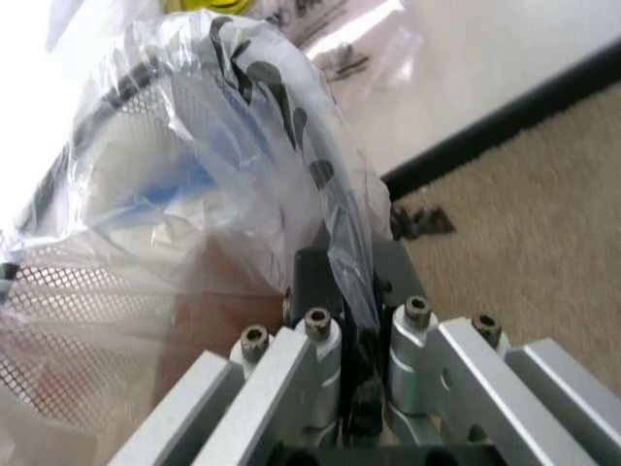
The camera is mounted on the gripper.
sensor-to-surface at (x=589, y=148) distance: 16.0 inches
the surface at (x=16, y=386) ↔ the surface at (x=140, y=99) distance: 5.7 inches
the surface at (x=399, y=278) camera distance: 4.0 inches
distance camera to the surface at (x=562, y=303): 14.1 inches
